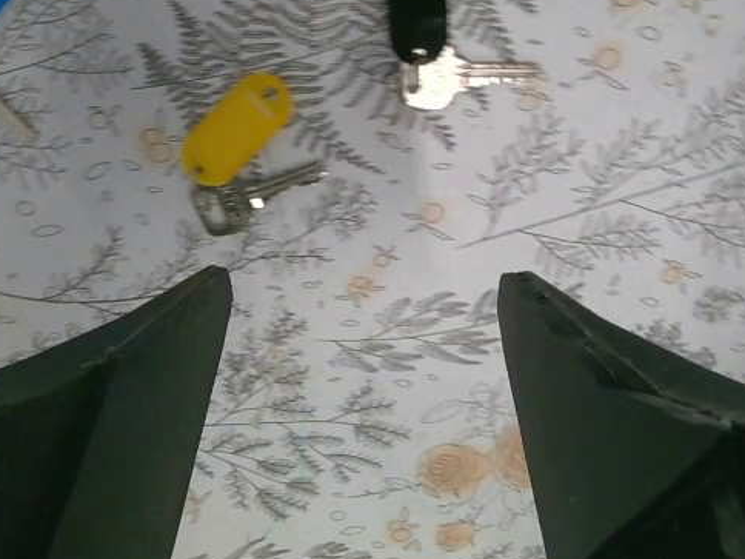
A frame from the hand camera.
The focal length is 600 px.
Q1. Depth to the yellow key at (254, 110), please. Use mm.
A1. ~217 mm

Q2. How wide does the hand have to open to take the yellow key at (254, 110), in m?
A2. ~0.022 m

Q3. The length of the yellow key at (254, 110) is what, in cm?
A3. ~4.8 cm

